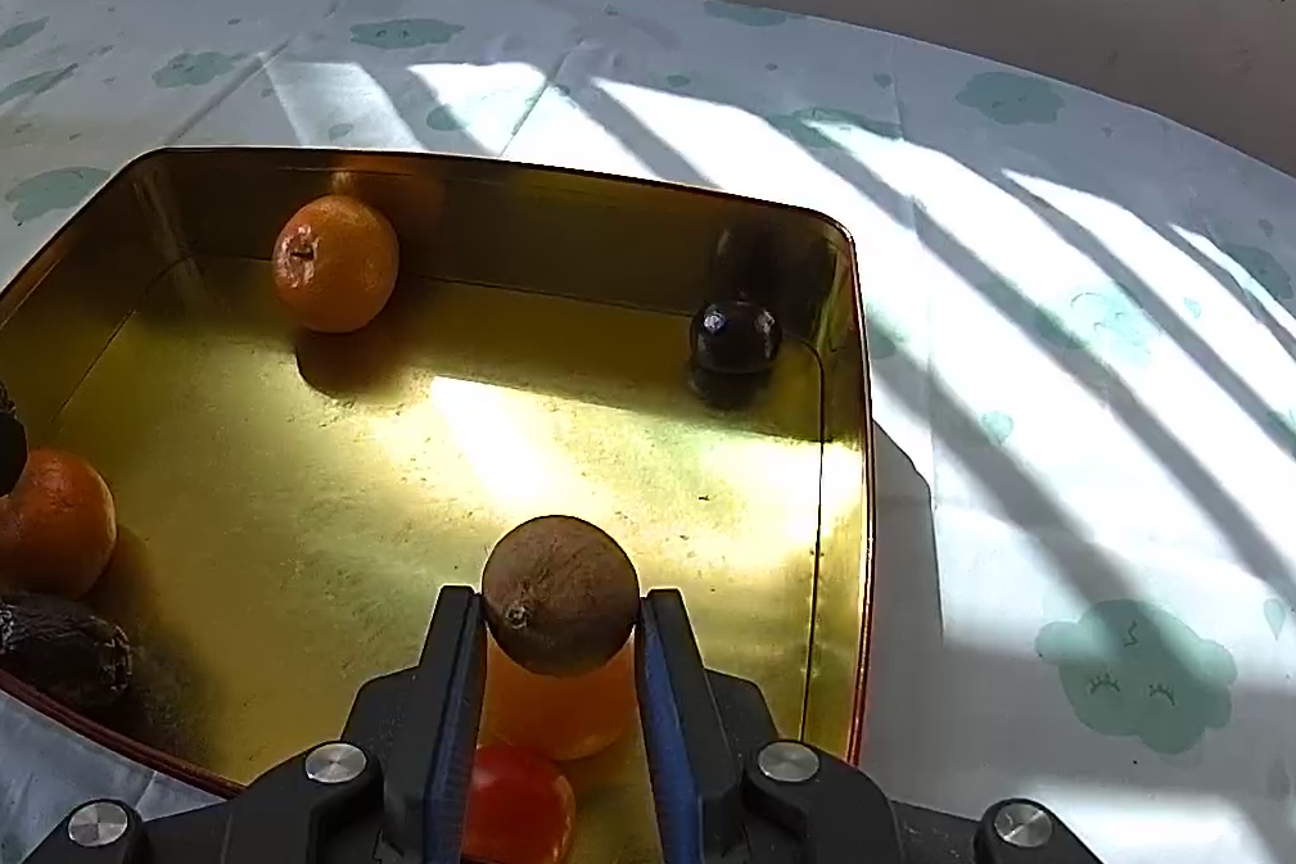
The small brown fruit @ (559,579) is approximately 2.3 cm in width.
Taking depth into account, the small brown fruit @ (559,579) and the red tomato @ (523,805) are 4.9 cm apart.
